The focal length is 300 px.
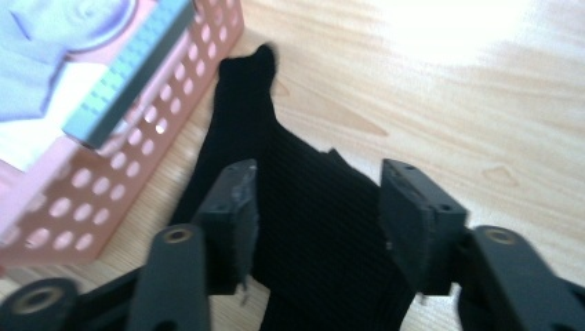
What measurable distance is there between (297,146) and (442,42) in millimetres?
134

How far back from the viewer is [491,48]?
0.702 ft

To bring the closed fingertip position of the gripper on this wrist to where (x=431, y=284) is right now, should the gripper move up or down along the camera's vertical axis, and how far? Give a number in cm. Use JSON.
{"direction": "down", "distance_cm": 2.2}

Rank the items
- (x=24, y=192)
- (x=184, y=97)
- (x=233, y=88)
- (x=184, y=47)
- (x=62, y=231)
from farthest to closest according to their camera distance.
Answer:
(x=233, y=88) → (x=184, y=97) → (x=184, y=47) → (x=62, y=231) → (x=24, y=192)

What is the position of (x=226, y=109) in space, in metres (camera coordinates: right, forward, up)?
(-0.044, 0.204, 0.039)

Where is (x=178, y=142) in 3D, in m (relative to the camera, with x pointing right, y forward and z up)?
(-0.075, 0.198, 0.016)

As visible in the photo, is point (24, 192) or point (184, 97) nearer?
point (24, 192)

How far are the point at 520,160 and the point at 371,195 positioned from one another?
0.099m

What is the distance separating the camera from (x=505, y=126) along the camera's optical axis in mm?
196

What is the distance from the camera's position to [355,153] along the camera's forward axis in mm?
193

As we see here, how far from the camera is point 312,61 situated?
8.47 inches

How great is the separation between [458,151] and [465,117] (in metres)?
0.025

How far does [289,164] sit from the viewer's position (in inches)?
7.43

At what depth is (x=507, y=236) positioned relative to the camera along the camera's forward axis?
66mm

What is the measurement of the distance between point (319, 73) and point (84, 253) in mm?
181

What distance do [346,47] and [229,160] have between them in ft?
0.389

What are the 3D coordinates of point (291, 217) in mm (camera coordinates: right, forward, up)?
(0, 181, -31)

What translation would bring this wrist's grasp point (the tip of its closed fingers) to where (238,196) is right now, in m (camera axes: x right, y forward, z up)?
(-0.023, -0.032, 0.000)

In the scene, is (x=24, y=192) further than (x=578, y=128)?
No

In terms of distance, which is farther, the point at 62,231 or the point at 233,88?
the point at 233,88

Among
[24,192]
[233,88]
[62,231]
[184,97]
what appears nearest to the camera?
[24,192]

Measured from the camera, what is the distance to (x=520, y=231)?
0.176m

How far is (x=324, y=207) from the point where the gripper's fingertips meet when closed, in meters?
0.072

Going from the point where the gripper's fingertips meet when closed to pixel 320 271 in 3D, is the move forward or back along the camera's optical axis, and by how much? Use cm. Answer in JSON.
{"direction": "forward", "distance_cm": 5.7}

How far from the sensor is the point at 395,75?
8.26 inches

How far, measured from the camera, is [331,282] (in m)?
0.167

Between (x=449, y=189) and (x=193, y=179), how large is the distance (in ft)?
0.524
